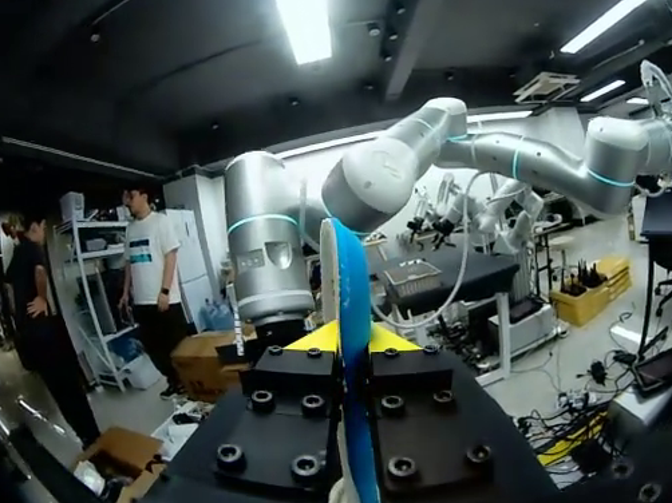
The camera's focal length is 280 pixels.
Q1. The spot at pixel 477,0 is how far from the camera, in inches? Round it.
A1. About 80 in

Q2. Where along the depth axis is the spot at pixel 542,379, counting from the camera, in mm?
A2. About 1237 mm

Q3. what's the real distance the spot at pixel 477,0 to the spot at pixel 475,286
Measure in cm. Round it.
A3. About 339 cm

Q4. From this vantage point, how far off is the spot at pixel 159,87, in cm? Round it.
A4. About 269 cm

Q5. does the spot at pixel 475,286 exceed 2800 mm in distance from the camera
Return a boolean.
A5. False

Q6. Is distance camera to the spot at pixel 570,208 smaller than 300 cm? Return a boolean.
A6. False

